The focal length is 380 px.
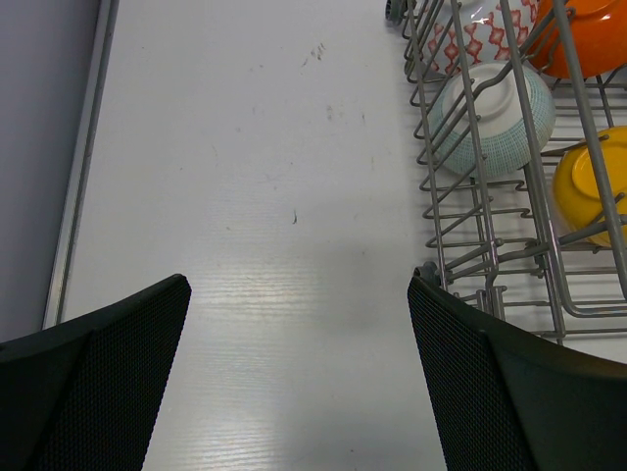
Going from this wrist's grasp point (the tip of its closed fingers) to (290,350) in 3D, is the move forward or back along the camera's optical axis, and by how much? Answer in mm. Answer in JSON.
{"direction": "forward", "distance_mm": 218}

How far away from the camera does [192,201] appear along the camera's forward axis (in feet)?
1.330

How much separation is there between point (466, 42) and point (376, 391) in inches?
13.44

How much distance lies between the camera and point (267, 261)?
0.391 m

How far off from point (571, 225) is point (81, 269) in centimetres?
48.1

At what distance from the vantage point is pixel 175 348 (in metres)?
0.134

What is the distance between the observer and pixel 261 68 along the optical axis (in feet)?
1.487

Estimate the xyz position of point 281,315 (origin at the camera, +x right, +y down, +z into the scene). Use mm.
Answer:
(-30, 76, 376)

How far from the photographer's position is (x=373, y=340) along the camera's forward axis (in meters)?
0.373

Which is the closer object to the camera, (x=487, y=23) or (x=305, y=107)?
(x=487, y=23)

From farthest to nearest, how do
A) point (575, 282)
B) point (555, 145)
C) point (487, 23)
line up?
1. point (555, 145)
2. point (575, 282)
3. point (487, 23)

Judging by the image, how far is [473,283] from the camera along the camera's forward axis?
0.384m

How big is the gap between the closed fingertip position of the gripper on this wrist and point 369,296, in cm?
24.7

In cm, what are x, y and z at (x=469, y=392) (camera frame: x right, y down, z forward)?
(3.8, 3.8, 9.3)

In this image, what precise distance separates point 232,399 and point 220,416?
1.7 centimetres

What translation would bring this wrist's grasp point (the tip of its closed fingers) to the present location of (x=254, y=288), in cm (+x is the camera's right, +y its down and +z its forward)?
(-5.2, 3.3, 23.3)

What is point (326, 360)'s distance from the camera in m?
0.366

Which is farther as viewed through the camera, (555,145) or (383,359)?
(555,145)

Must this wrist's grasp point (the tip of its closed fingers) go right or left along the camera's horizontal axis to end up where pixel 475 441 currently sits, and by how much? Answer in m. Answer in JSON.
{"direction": "right", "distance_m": 0.044}

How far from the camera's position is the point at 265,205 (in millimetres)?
407

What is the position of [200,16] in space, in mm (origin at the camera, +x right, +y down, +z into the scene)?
(-139, -275, 471)

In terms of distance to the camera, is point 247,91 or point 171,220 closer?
point 171,220

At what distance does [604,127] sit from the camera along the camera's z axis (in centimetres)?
41.9

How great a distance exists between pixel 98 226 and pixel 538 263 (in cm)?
45.0

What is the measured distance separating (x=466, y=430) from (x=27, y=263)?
0.425 meters

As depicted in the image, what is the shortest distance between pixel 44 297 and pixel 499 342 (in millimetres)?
442

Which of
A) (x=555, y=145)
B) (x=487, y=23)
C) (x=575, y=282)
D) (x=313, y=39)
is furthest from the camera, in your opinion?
(x=313, y=39)
